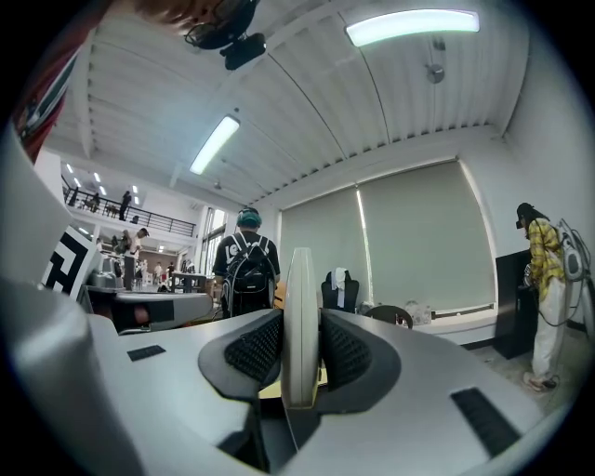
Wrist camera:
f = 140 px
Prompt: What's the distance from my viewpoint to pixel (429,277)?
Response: 1.60 m.

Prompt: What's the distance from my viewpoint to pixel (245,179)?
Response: 2.89 m.

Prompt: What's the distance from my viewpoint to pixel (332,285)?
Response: 2.03 m.

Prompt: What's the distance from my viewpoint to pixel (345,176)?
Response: 2.45 m.

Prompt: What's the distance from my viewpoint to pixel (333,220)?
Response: 2.71 m.

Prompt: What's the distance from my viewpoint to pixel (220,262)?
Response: 0.91 m.

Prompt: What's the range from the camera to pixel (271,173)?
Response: 2.76 m.

